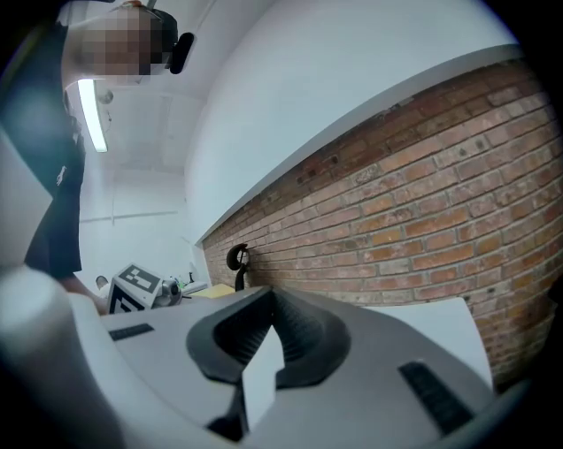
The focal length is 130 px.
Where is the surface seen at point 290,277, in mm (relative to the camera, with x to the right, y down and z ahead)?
(53, 303, 728)

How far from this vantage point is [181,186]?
7.201 feet

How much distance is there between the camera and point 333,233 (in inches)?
21.16

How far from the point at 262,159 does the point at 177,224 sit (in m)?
2.238

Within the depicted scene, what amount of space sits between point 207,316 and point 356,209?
52.6 cm

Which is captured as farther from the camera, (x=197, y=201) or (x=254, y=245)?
(x=197, y=201)

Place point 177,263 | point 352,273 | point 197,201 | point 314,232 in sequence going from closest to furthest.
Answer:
point 352,273 → point 314,232 → point 197,201 → point 177,263

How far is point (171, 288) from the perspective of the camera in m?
0.159

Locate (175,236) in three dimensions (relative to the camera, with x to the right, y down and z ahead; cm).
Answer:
(-179.0, 20.5, 192.3)

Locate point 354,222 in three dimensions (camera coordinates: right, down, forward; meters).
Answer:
(0.276, -0.008, 0.472)

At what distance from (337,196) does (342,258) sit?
0.834 ft

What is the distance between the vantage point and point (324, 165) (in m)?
0.529

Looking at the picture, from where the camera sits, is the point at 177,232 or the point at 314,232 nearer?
the point at 314,232

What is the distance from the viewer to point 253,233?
3.090 feet

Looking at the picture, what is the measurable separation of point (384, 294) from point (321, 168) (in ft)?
1.863

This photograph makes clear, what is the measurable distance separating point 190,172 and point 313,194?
2060mm

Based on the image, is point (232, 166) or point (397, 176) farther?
point (232, 166)

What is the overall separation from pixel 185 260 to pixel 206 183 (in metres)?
1.496

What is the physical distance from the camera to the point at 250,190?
0.705 m

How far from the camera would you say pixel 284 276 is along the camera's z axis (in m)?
0.764

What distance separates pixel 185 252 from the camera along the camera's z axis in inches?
76.98

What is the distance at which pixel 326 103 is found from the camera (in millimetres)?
345

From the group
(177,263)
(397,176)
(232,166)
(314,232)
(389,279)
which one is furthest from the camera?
(177,263)
